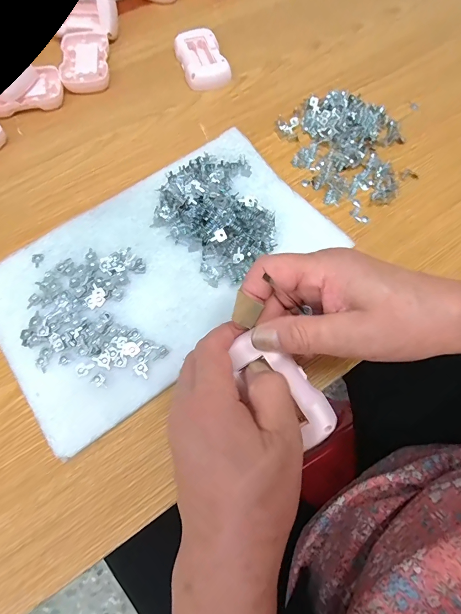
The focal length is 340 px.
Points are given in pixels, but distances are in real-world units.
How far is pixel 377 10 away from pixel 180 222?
472 mm

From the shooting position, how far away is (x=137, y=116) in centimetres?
39.1

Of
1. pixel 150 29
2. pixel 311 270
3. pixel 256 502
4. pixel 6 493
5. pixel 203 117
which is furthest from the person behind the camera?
pixel 150 29

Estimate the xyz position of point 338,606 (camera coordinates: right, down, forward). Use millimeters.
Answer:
(86, 238, 269)

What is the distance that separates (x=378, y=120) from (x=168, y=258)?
0.949 feet

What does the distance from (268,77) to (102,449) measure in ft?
1.494

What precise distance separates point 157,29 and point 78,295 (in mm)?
392

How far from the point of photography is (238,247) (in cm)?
30.6

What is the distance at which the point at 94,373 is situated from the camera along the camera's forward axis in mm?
277

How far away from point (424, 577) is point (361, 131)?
0.403 meters

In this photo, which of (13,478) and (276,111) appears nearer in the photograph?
(13,478)

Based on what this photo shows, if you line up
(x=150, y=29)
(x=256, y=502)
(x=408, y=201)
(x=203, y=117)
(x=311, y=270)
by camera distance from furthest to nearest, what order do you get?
(x=150, y=29)
(x=203, y=117)
(x=408, y=201)
(x=311, y=270)
(x=256, y=502)

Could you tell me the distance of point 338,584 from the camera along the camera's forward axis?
27.4 cm

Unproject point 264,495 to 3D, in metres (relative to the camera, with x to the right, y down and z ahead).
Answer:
(0.017, 0.095, 0.172)

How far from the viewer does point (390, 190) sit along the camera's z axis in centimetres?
35.6

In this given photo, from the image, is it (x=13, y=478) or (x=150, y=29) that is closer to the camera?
(x=13, y=478)

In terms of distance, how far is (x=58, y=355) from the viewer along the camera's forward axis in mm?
282

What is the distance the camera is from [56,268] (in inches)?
12.23

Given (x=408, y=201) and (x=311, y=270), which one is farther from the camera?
(x=408, y=201)

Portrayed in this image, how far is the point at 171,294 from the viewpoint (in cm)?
30.5

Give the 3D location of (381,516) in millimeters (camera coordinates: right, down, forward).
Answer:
(128, 177, 286)

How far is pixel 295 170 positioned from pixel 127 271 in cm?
21.0

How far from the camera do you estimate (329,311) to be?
20.5 cm
